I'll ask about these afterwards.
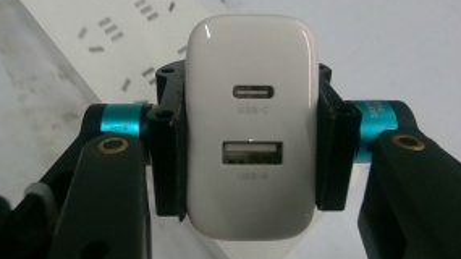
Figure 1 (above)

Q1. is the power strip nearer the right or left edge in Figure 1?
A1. left

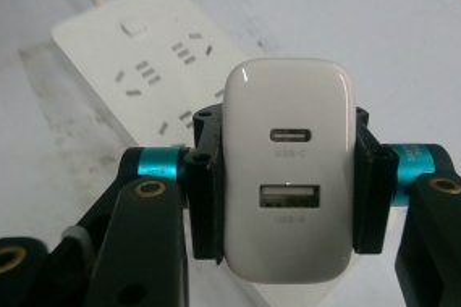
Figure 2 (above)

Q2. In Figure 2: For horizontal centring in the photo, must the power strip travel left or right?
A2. right

